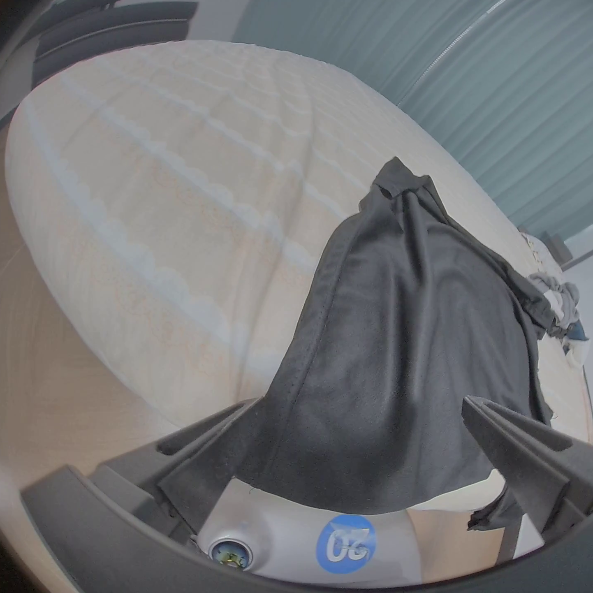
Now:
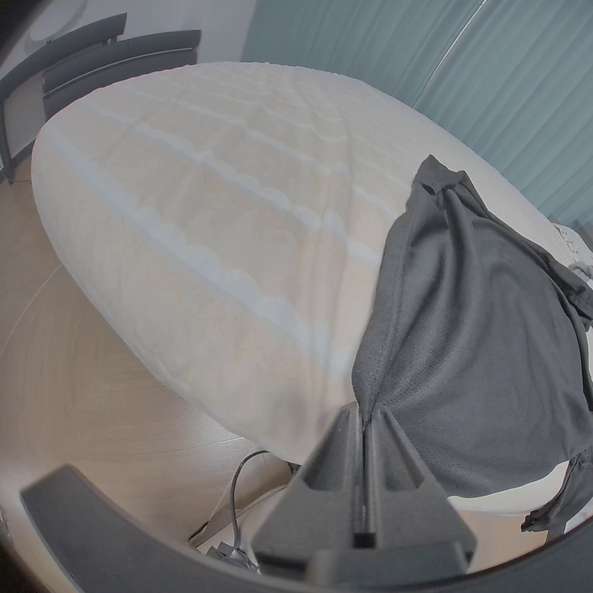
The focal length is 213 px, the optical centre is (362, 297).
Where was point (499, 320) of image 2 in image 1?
[439, 328]
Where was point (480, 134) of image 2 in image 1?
[461, 140]
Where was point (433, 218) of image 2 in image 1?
[385, 222]
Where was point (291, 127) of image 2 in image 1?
[255, 118]
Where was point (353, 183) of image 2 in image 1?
[305, 181]
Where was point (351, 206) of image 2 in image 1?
[296, 205]
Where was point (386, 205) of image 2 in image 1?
[336, 205]
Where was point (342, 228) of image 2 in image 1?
[281, 229]
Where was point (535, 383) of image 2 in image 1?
[473, 392]
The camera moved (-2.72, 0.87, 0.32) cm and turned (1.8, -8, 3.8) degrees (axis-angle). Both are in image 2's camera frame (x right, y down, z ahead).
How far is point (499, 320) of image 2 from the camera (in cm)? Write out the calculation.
Match in image 1: (439, 328)
Lens distortion: too large to triangulate
Depth by eye ≈ 18.1 cm
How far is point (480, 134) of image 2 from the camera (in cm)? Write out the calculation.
Match in image 1: (461, 140)
Lens distortion: too large to triangulate
Depth by eye ≈ 112.1 cm
